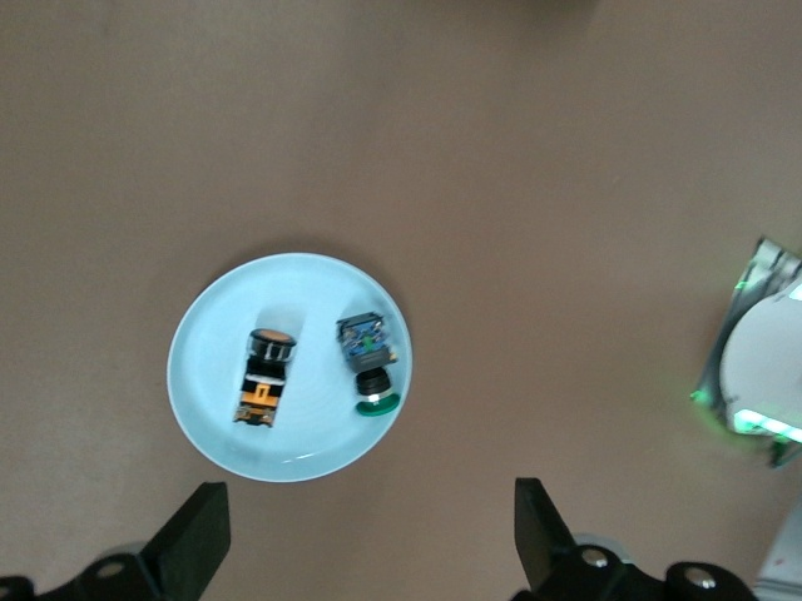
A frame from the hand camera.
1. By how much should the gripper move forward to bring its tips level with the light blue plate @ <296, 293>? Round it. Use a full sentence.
The gripper's remaining advance to be level with the light blue plate @ <296, 293> is 22 centimetres.
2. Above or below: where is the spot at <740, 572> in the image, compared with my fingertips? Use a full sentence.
The spot at <740, 572> appears below the fingertips in the image.
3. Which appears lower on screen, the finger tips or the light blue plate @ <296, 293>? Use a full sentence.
In the picture, the finger tips appear lower than the light blue plate @ <296, 293>.
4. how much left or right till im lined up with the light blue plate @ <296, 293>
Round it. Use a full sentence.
To line the gripper up with the light blue plate @ <296, 293>, it needs to move 7 centimetres to the left.
